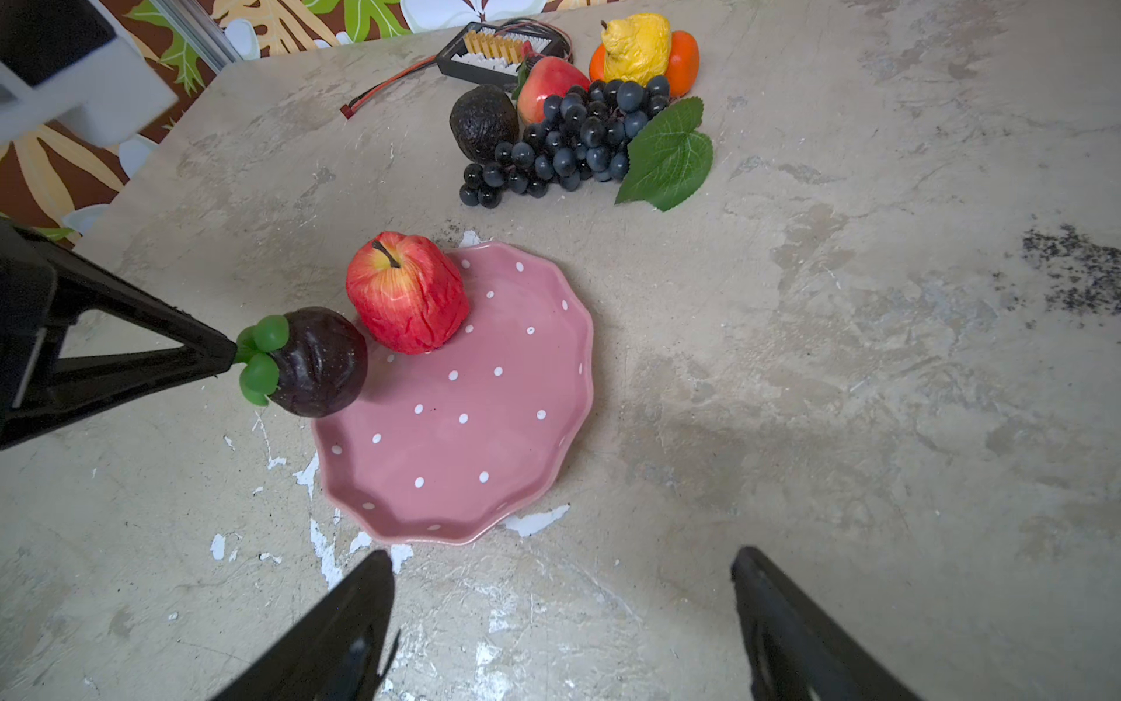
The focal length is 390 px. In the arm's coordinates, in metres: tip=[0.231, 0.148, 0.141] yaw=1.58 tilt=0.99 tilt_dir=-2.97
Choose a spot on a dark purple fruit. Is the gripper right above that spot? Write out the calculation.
Dark purple fruit: pixel (321, 361)
Where the gripper would land: (619, 581)
Error right in the picture ~ -0.150 m
Error up in the picture ~ 0.098 m
Picture right, in the arm's axes = (cos(yaw), sin(yaw)) = (cos(1.58), sin(1.58)) = (-0.009, 1.000)
Picture up, in the arm's axes = (-sin(yaw), cos(yaw)) = (-1.000, -0.009)
Move = error right * picture right + error up * picture up = -0.150 * (-0.009, 1.000) + 0.098 * (-1.000, -0.009) = (-0.097, -0.151) m
Goal = tip + move = (0.231, 0.148) + (-0.097, -0.151) = (0.134, -0.003) m
Length of the move = sqrt((-0.097)**2 + (-0.151)**2) = 0.179 m
Lined up (within 0.02 m)? 0.179 >= 0.02, so no
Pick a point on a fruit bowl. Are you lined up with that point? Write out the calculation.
Fruit bowl: pixel (479, 425)
Where the gripper would land: (619, 581)
Error right in the picture ~ -0.081 m
Error up in the picture ~ 0.081 m
Picture right, in the arm's axes = (cos(yaw), sin(yaw)) = (cos(1.58), sin(1.58)) = (-0.009, 1.000)
Picture up, in the arm's axes = (-sin(yaw), cos(yaw)) = (-1.000, -0.009)
Move = error right * picture right + error up * picture up = -0.081 * (-0.009, 1.000) + 0.081 * (-1.000, -0.009) = (-0.080, -0.082) m
Goal = tip + move = (0.231, 0.148) + (-0.080, -0.082) = (0.151, 0.066) m
Length of the move = sqrt((-0.080)**2 + (-0.082)**2) = 0.115 m
Lined up (within 0.02 m)? 0.115 >= 0.02, so no
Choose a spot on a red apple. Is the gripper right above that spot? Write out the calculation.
Red apple: pixel (406, 304)
Where the gripper would land: (619, 581)
Error right in the picture ~ -0.107 m
Error up in the picture ~ 0.131 m
Picture right, in the arm's axes = (cos(yaw), sin(yaw)) = (cos(1.58), sin(1.58)) = (-0.009, 1.000)
Picture up, in the arm's axes = (-sin(yaw), cos(yaw)) = (-1.000, -0.009)
Move = error right * picture right + error up * picture up = -0.107 * (-0.009, 1.000) + 0.131 * (-1.000, -0.009) = (-0.130, -0.108) m
Goal = tip + move = (0.231, 0.148) + (-0.130, -0.108) = (0.101, 0.040) m
Length of the move = sqrt((-0.130)**2 + (-0.108)**2) = 0.169 m
Lined up (within 0.02 m)? 0.169 >= 0.02, so no
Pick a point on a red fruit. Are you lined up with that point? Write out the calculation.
Red fruit: pixel (546, 85)
Where the gripper would land: (619, 581)
Error right in the picture ~ -0.031 m
Error up in the picture ~ 0.335 m
Picture right, in the arm's axes = (cos(yaw), sin(yaw)) = (cos(1.58), sin(1.58)) = (-0.009, 1.000)
Picture up, in the arm's axes = (-sin(yaw), cos(yaw)) = (-1.000, -0.009)
Move = error right * picture right + error up * picture up = -0.031 * (-0.009, 1.000) + 0.335 * (-1.000, -0.009) = (-0.335, -0.034) m
Goal = tip + move = (0.231, 0.148) + (-0.335, -0.034) = (-0.104, 0.114) m
Length of the move = sqrt((-0.335)**2 + (-0.034)**2) = 0.337 m
Lined up (within 0.02 m)? 0.337 >= 0.02, so no
